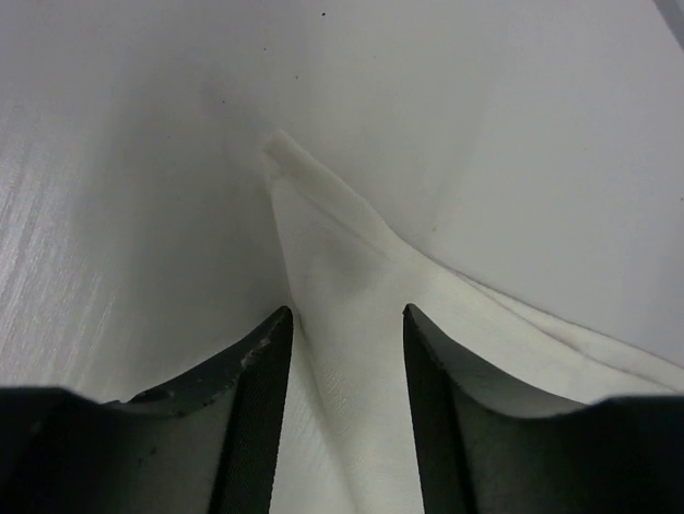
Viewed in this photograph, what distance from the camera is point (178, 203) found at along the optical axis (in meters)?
0.127

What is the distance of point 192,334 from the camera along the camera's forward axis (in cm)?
13.8

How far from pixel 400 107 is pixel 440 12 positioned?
0.038 metres

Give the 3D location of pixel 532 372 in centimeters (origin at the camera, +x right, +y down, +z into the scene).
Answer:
(10.7, 6.5, 23.7)

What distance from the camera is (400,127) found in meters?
0.159

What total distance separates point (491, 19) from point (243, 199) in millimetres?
123

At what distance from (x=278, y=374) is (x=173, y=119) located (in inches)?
3.08

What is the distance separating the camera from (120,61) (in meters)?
0.112

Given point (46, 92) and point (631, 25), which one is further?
point (631, 25)

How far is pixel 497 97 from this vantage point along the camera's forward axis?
179 mm

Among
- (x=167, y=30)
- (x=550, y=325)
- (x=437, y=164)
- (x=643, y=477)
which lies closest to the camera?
(x=643, y=477)

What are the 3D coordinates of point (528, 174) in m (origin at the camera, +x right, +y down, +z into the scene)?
(0.088, -0.039, 0.199)

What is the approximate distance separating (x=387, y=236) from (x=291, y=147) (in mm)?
52

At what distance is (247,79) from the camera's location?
0.129 metres

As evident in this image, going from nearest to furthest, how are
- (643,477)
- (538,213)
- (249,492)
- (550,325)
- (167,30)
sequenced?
1. (643,477)
2. (249,492)
3. (167,30)
4. (538,213)
5. (550,325)

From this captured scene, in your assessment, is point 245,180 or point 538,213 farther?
point 538,213

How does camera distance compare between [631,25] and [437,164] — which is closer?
[437,164]

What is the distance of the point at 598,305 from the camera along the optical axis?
256 mm

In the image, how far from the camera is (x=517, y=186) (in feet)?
0.647

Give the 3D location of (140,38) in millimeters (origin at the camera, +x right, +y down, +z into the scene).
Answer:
(-53, -58, 113)

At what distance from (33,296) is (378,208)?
0.366 feet

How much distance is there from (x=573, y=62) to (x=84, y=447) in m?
0.233

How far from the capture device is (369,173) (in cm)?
15.7
